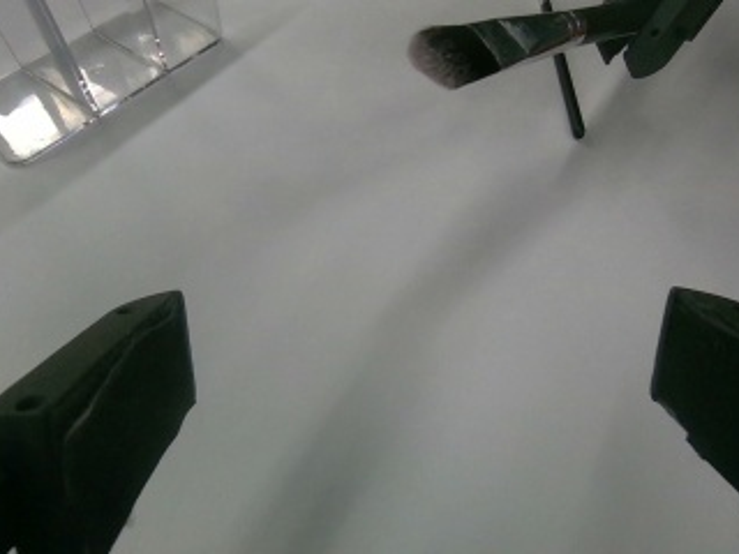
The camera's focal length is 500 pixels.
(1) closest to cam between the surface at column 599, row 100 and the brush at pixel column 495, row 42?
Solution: the brush at pixel column 495, row 42
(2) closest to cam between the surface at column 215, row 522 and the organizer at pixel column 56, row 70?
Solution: the surface at column 215, row 522
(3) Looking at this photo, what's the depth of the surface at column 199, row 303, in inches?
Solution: approx. 7 in
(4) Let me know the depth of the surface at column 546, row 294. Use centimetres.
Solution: approx. 20 cm
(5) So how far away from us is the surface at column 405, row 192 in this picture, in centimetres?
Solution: approx. 22 cm
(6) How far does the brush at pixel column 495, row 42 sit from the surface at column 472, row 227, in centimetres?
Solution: approx. 8 cm
